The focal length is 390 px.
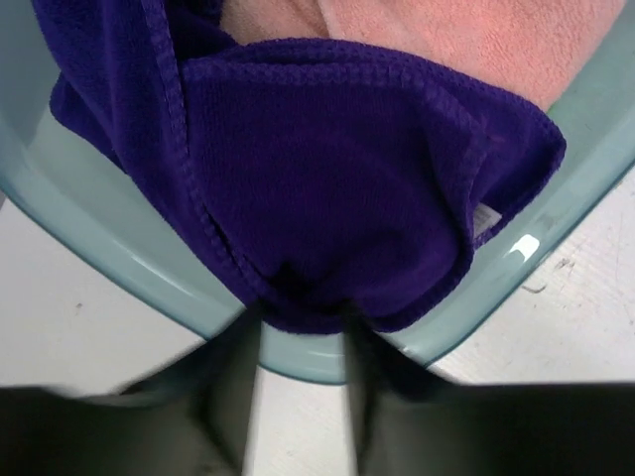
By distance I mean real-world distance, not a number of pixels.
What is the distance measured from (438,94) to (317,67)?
0.038m

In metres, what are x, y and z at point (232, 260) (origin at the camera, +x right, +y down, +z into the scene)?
(-0.031, 0.007, 0.132)

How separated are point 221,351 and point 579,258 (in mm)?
218

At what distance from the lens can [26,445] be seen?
3.3 cm

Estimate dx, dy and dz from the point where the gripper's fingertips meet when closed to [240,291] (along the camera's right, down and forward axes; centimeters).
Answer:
(-2.2, -0.7, -1.0)

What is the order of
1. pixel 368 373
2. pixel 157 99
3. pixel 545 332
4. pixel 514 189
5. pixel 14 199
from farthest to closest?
pixel 14 199, pixel 545 332, pixel 514 189, pixel 157 99, pixel 368 373

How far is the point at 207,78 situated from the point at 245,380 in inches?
3.41

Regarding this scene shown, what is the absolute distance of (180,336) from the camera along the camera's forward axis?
0.273 m

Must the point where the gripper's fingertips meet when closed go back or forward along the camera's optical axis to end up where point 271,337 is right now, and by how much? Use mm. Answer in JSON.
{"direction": "forward", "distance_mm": 114}

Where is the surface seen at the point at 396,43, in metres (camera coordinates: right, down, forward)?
(0.025, -0.069, 0.134)

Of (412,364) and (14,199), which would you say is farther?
(14,199)

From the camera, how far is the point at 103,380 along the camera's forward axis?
0.956 feet

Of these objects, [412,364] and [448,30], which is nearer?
[412,364]

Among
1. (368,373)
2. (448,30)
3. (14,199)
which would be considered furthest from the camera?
(14,199)

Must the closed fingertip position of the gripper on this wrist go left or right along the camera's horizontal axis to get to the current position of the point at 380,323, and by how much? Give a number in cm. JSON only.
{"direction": "right", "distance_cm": 3.1}

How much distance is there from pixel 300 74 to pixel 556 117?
0.167 meters

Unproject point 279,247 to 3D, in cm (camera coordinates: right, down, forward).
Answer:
(-1.5, 0.2, 13.2)

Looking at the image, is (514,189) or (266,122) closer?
(266,122)

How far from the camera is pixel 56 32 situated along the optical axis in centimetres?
14.0

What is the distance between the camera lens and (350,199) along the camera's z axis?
13.0cm

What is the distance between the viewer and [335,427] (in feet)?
0.889

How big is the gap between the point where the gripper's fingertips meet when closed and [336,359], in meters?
0.125

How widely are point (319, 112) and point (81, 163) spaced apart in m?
0.213

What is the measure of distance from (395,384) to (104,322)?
27.2 centimetres

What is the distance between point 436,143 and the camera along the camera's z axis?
12.4 cm

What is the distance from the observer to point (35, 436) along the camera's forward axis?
0.034 metres

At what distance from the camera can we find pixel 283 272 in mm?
137
